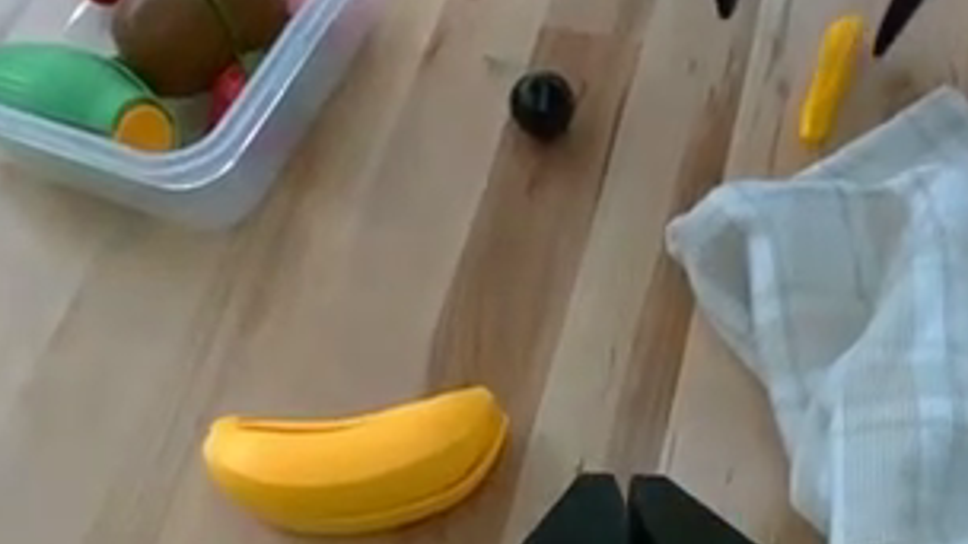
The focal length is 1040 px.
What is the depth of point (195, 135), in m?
0.387
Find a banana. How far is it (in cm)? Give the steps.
Pixel: (358, 472)
Edges: (218, 484), (500, 451)
Span in the image = sqrt((500 - 218)^2 + (484 - 451)^2) = 284 px
Physical span: about 8.8 cm
Distance = focal length * physical span / span in the image = 1040 * 8.8 / 284 = 32.2 cm
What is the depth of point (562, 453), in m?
0.349
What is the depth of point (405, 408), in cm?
32.8
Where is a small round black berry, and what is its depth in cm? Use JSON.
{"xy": [542, 97], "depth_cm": 39.5}
